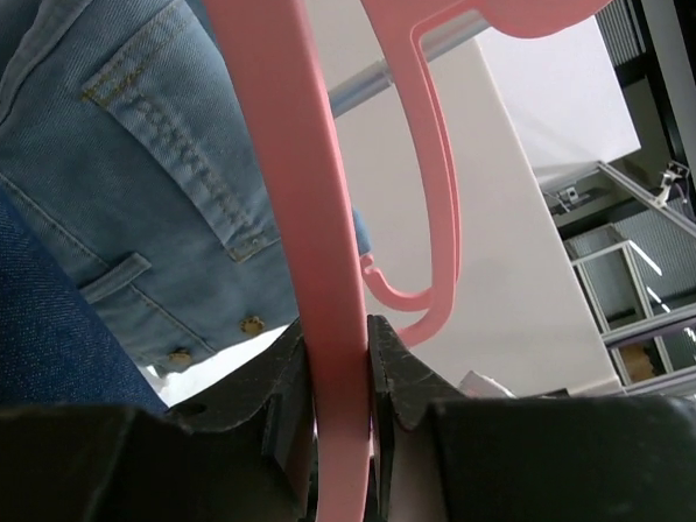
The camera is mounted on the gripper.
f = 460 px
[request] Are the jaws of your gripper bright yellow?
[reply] No, they're dark.
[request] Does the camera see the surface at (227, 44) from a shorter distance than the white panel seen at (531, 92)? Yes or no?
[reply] Yes.
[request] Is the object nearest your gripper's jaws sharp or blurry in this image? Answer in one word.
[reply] Sharp
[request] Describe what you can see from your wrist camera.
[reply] A pink plastic hanger runs between the dark jaws of my gripper, with its hooked end near a metal rod. Light-blue denim with a pocket and metal buttons is on the left, next to some darker denim. Behind them are a plain white surface and, on the right, metal framing and bright lights.
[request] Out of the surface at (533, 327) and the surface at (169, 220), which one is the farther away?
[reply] surface at (533, 327)
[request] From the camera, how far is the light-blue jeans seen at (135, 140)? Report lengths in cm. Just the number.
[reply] 23.6
